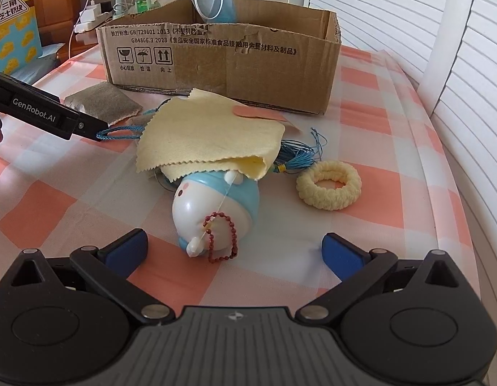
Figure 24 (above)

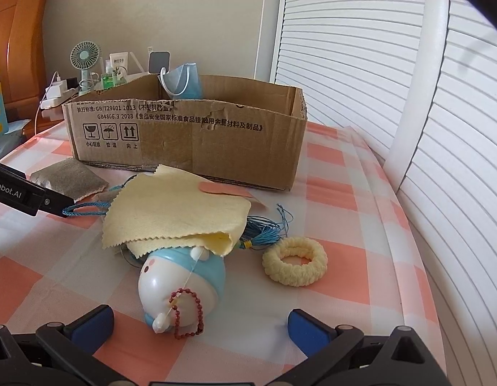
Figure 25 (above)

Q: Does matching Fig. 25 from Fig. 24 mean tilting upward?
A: yes
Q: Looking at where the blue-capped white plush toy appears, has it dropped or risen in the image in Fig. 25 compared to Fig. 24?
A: dropped
